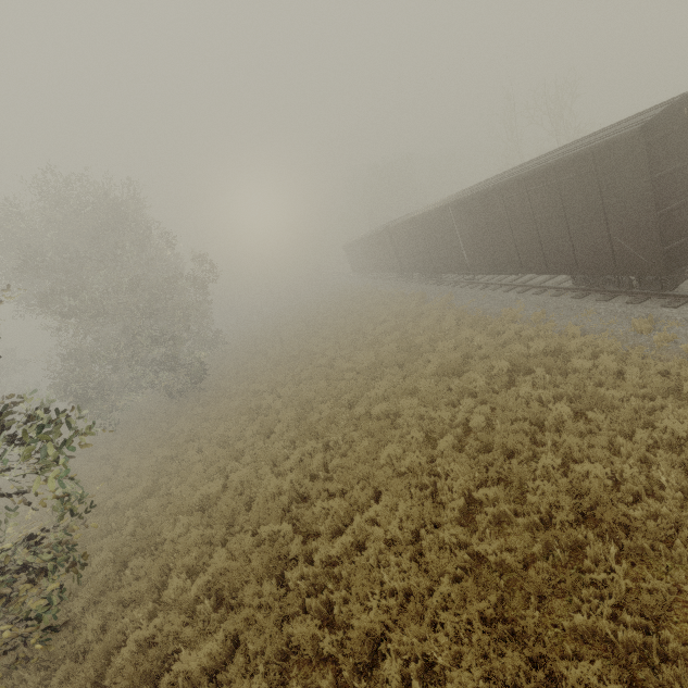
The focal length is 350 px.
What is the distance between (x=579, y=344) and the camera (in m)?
10.2

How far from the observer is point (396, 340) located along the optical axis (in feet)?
55.6

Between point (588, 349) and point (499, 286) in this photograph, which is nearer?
point (588, 349)

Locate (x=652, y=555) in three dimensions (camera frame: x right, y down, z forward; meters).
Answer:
(4.51, 3.10, 5.06)

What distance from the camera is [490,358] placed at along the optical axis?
11964 millimetres

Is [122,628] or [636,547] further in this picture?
[122,628]

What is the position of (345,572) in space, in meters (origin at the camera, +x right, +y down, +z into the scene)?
(0.02, 4.39, 6.67)

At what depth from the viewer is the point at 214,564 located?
25.9ft

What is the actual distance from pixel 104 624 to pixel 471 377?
1150 centimetres

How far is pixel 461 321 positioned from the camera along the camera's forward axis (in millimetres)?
16635

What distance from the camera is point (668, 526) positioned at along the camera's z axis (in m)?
4.99

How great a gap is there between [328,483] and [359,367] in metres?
7.06

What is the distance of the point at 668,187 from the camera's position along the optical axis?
27.6ft

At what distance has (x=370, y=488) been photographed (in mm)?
8216

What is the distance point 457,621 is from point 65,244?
25.8 m

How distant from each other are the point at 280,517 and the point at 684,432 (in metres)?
8.80

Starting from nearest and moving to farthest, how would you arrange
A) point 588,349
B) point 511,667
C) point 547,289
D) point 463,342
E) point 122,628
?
point 511,667 → point 122,628 → point 588,349 → point 463,342 → point 547,289

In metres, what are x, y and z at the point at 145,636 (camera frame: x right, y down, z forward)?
(-4.07, 5.99, 7.10)

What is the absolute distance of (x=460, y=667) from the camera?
4.78 meters

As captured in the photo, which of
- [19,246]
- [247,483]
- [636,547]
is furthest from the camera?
[19,246]

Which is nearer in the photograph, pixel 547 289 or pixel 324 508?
pixel 324 508

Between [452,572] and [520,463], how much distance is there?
8.56 ft

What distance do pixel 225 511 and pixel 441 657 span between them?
22.2ft
